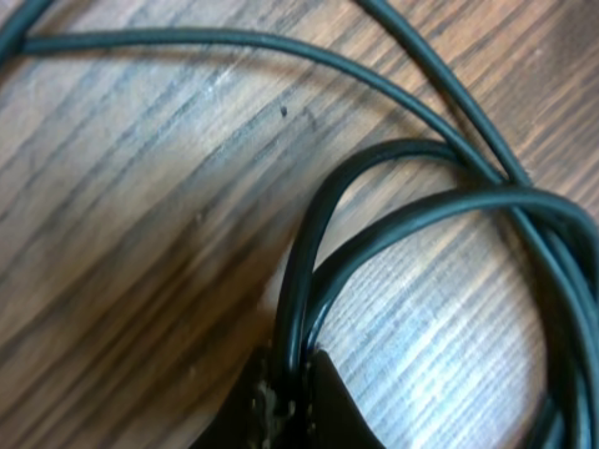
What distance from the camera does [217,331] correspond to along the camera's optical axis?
0.100 m

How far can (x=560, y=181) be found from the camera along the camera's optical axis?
0.120m

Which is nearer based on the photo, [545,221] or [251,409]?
[251,409]

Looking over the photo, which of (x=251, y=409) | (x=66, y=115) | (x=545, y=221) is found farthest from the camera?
(x=545, y=221)

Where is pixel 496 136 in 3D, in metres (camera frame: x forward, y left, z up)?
(0.111, -0.054, 0.024)

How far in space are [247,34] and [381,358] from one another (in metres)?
0.090

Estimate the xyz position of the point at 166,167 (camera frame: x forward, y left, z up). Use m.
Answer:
(0.095, 0.031, 0.013)

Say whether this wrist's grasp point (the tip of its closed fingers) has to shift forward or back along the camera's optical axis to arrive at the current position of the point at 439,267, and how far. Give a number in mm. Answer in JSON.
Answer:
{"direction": "forward", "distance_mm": 17}

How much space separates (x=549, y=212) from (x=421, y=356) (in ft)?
0.172

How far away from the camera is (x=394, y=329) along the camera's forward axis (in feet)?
0.364

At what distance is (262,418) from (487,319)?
3.01 inches

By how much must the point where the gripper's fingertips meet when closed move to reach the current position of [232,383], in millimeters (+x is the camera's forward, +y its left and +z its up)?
(7, 16, -6)

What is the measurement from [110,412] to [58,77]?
7.8 centimetres

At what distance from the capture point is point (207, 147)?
0.097 meters

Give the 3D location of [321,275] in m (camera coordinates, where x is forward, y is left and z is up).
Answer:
(0.099, -0.005, -0.012)

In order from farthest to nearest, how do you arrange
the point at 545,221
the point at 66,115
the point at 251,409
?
1. the point at 545,221
2. the point at 66,115
3. the point at 251,409

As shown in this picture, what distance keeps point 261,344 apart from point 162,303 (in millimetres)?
26

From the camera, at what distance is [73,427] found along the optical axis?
9.4 cm

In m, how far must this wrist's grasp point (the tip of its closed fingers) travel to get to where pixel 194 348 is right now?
0.025

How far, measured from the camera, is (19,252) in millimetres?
89

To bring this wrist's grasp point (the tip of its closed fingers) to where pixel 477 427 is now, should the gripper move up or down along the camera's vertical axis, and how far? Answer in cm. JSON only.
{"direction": "down", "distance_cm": 2.6}

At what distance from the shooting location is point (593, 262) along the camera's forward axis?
0.381 ft

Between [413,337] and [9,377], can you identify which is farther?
[413,337]

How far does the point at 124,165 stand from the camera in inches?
3.67

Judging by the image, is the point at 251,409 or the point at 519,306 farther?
the point at 519,306

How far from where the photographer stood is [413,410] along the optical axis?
0.114 metres

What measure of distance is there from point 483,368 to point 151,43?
0.124 meters
